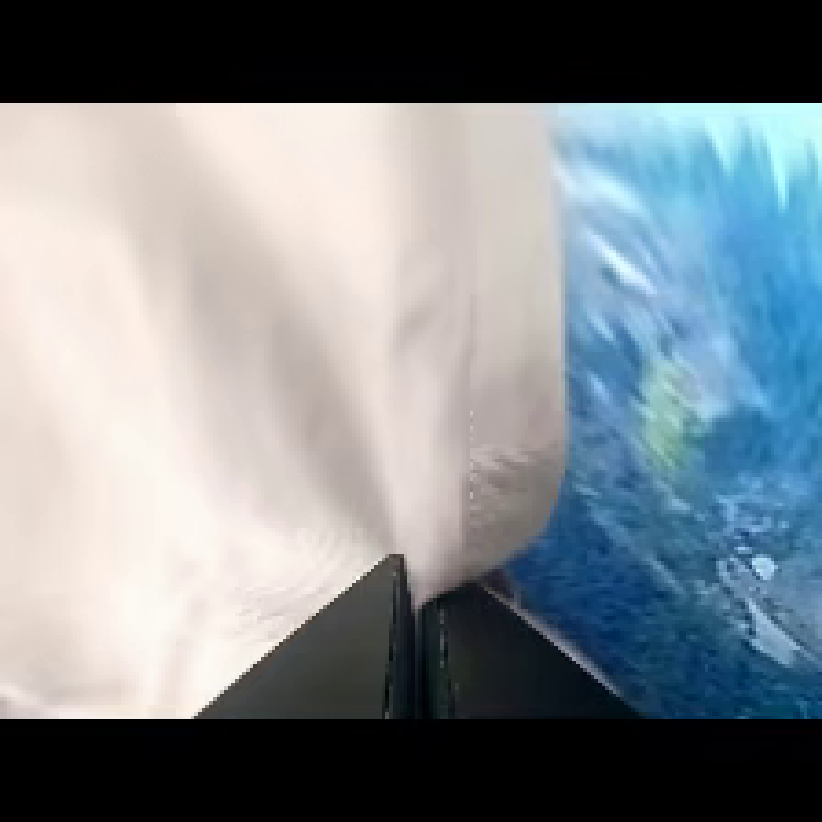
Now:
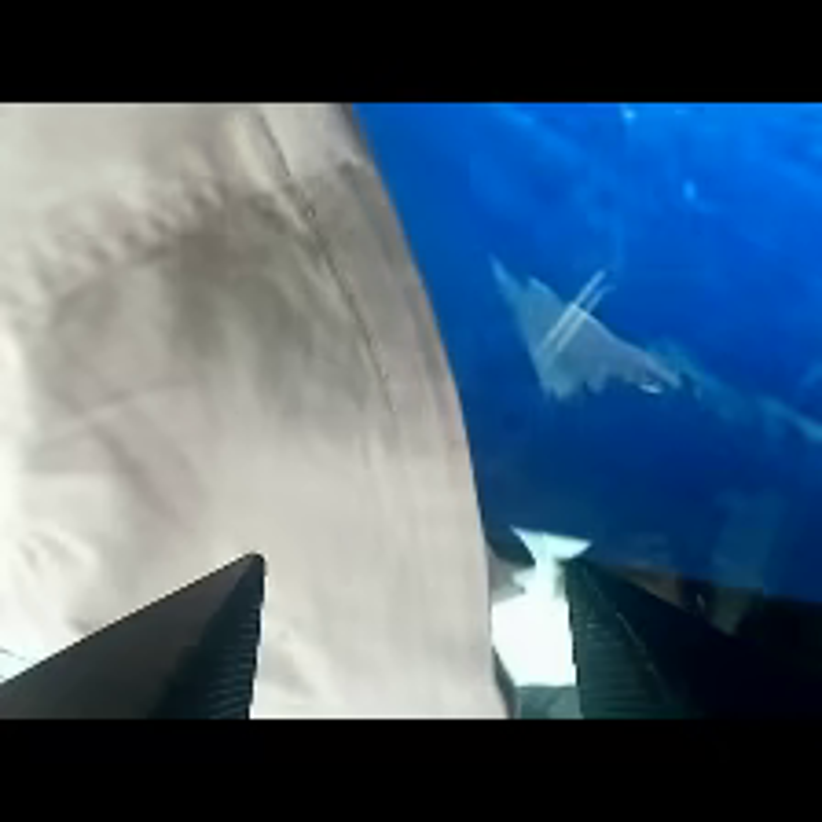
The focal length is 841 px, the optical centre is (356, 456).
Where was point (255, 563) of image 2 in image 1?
on the gripper
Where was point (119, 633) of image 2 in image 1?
on the gripper
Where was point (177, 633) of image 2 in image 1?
on the gripper
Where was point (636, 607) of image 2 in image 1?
on the gripper
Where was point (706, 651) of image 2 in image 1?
on the gripper
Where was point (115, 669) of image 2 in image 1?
on the gripper
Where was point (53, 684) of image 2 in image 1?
on the gripper
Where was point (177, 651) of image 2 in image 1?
on the gripper
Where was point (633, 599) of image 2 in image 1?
on the gripper
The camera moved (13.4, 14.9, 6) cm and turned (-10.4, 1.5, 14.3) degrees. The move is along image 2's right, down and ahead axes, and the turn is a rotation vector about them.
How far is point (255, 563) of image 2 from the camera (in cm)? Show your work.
In image 1: it moves with the camera, so can't triangulate
Estimated depth ~ 15.9 cm
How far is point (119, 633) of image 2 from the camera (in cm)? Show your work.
In image 1: it moves with the camera, so can't triangulate
Estimated depth ~ 12.1 cm
